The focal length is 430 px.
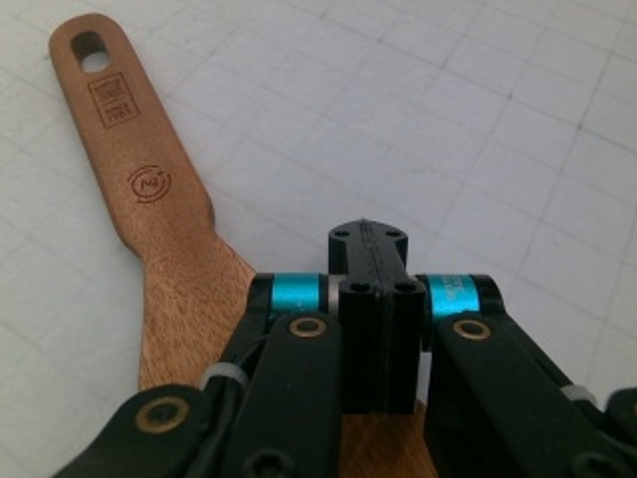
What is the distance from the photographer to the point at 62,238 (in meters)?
0.119

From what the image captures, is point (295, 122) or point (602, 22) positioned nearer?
point (295, 122)

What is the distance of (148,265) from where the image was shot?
10.1 centimetres

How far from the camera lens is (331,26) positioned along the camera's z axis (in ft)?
0.510

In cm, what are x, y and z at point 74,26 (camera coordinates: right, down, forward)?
(-8.4, -7.3, 14.8)

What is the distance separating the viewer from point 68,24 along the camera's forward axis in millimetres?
149

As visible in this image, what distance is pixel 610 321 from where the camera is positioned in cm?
11.0

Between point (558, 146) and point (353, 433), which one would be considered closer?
point (353, 433)

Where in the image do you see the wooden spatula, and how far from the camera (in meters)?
(148, 200), 0.104 meters

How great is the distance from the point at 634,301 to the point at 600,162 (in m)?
0.044

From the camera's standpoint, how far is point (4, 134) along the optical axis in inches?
5.28

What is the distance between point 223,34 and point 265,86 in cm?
2.9

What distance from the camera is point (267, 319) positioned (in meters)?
0.077

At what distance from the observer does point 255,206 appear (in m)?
0.124

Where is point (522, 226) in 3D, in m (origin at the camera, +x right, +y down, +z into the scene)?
(0.058, -0.004, 0.122)

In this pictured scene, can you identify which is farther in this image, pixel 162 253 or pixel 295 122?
pixel 295 122

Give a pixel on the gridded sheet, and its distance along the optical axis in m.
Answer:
(538,150), 0.133 m

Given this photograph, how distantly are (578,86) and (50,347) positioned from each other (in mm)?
177

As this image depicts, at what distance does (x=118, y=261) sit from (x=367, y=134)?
81 millimetres
